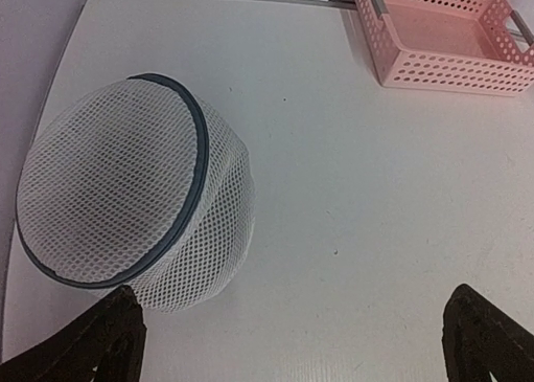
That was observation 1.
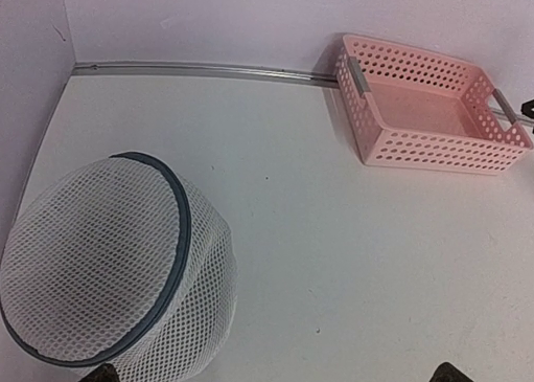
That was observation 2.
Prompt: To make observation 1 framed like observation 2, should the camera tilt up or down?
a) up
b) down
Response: a)

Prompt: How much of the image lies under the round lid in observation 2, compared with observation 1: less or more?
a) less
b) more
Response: a)

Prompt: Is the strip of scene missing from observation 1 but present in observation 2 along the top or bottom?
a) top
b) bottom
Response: a)

